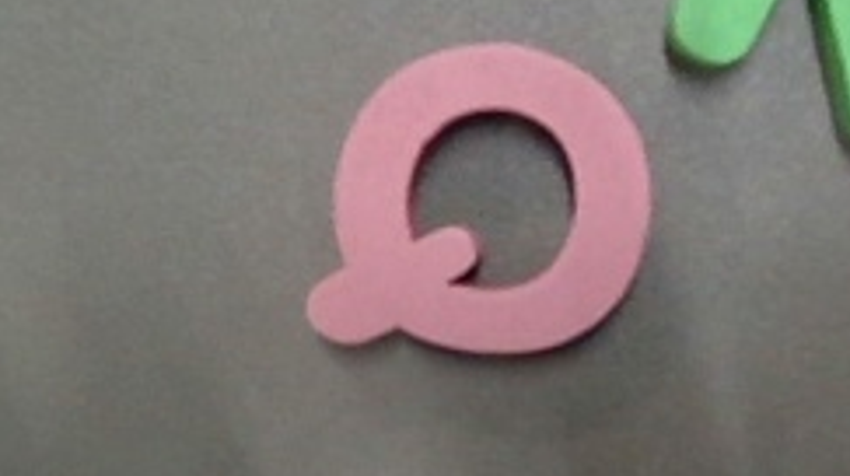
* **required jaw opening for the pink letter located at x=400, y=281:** 0.032 metres
